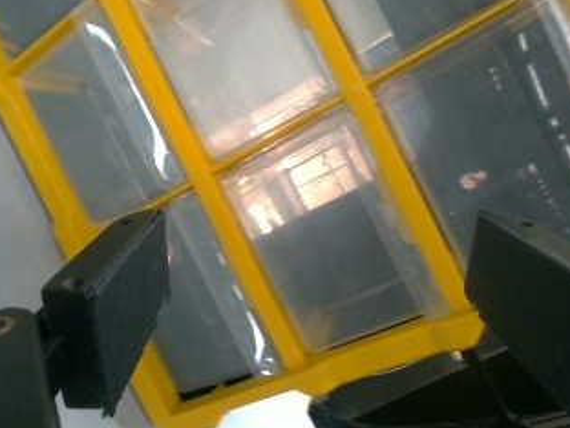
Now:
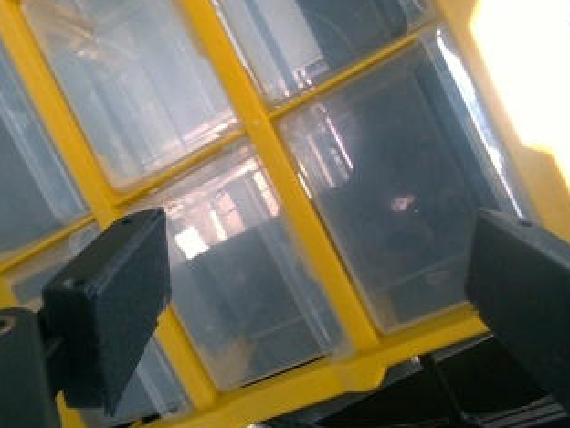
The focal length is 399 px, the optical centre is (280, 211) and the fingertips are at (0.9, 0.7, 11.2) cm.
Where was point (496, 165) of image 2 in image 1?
out of view
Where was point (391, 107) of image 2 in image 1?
[496, 66]
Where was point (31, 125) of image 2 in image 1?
[135, 98]
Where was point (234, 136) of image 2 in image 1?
[331, 102]
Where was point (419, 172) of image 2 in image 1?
[521, 132]
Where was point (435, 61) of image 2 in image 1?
[544, 17]
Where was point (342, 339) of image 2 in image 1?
[437, 299]
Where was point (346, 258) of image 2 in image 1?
[442, 222]
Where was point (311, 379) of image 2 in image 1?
[406, 338]
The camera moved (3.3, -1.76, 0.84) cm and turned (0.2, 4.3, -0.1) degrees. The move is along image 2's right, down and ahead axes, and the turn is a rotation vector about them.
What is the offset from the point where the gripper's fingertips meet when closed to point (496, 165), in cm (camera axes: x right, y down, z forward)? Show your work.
In image 1: out of view, so can't triangulate
Depth ≈ 16.0 cm
Right of the camera = (x - centre x) · depth / focal length = (496 - 280) · 16.0 / 399 = 8.7 cm
Down from the camera = (y - centre y) · depth / focal length = (165 - 211) · 16.0 / 399 = -1.8 cm
From the fingertips = (right, down, depth) - fingertips = (8.7, -1.8, 16.0) - (0.9, 0.7, 11.2) = (7.8, -2.5, 4.8) cm
Would the fingertips close on that exact spot? no
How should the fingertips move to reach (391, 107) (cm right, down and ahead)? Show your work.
In image 1: (496, 66)
Lens distortion: small
With the camera's turn undone = (496, 66) rotated by (-0.2, -4.3, 0.1) degrees = (459, 73)
Disparity in x = 459 - 391 = 68 px
Pixels from centre = 459 - 280 = 179 px
Depth = (focal length · move right - pixels from centre · move ahead) / disparity = (399 · 3.3 - 179 · 0.84) / 68 = (1316.7 - 150.36) / 68 = 1166.34 / 68 = 17.2 cm
Right of the camera = (x - centre x) · depth / focal length = (391 - 280) · 17.2 / 399 = 4.8 cm
Down from the camera = (y - centre y) · depth / focal length = (107 - 211) · 17.2 / 399 = -4.5 cm
From the fingertips = (right, down, depth) - fingertips = (4.8, -4.5, 17.2) - (0.9, 0.7, 11.2) = (3.9, -5.2, 6.0) cm
Would the fingertips close on that exact spot? no
